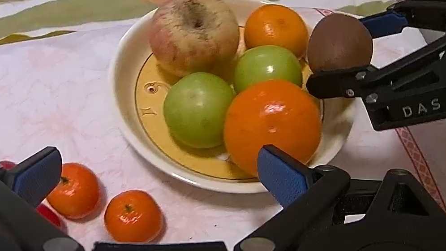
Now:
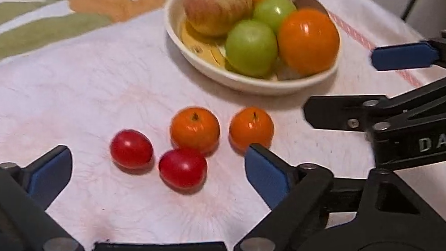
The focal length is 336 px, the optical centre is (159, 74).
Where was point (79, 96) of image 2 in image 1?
[11, 106]
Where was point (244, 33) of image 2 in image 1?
[180, 94]
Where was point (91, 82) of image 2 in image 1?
[29, 94]
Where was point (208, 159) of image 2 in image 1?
[78, 225]
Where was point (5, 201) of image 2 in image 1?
on the gripper
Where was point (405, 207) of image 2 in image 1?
on the gripper
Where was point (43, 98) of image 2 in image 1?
out of view
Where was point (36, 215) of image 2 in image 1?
on the gripper
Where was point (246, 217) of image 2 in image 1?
out of view
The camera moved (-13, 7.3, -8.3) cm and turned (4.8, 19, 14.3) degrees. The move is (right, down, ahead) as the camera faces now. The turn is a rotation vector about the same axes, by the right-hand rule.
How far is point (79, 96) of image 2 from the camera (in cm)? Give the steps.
Same point in image 1: (11, 106)
Lens distortion: too large to triangulate
Depth by eye ~ 30.4 cm
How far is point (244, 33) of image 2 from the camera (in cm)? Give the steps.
Same point in image 1: (180, 94)
Lens distortion: small
Corrected for the turn = (180, 94) rotated by (-4.8, -19, -14.3) degrees = (75, 132)
Parallax in x = 75 - 244 = -169 px
Pixels from centre = 75 - 159 = -84 px
Depth = (focal length * move right - pixels from centre * move ahead) / parallax = (336 * (-13) - (-84) * (-8.3)) / (-169) = (-4368 - 697.2) / (-169) = -5065.2 / (-169) = 30.0 cm
